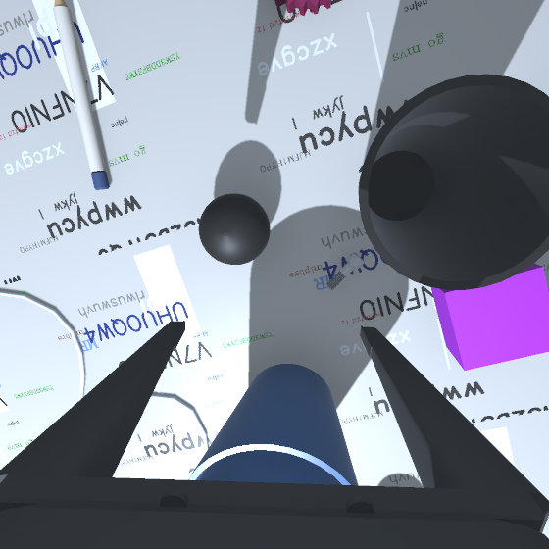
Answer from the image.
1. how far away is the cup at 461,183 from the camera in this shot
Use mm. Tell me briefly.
The camera is separated from the cup at 461,183 by 182mm.
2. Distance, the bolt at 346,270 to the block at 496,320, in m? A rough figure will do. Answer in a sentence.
Taking depth into account, the bolt at 346,270 and the block at 496,320 are 0.09m apart.
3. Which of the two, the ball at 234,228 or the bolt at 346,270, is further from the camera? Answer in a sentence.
Of the ball at 234,228 and the bolt at 346,270, the one farther from the camera is the bolt.
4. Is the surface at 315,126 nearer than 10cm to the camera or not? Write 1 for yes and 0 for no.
0
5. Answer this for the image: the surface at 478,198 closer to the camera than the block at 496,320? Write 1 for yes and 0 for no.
1
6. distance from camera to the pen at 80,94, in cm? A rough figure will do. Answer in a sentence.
The distance between the lens and the pen at 80,94 is 22cm.
